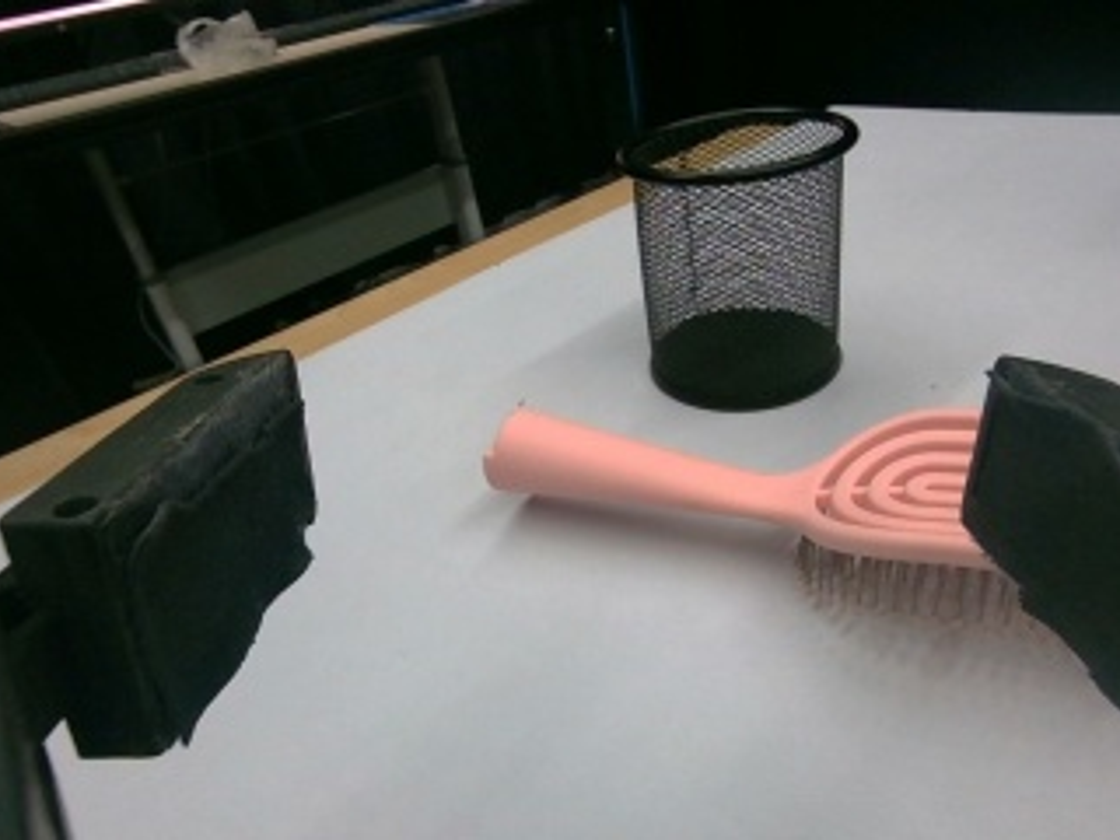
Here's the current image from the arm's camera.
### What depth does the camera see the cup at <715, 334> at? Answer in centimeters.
30.4 cm or so.

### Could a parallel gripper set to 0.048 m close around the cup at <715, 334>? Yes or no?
No

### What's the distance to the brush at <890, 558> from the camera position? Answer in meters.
The depth is 0.204 m.

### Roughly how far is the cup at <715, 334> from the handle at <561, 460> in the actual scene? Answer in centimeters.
Just about 9.1 cm.

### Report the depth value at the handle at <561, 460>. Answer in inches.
The handle at <561, 460> sits about 10.0 in away.

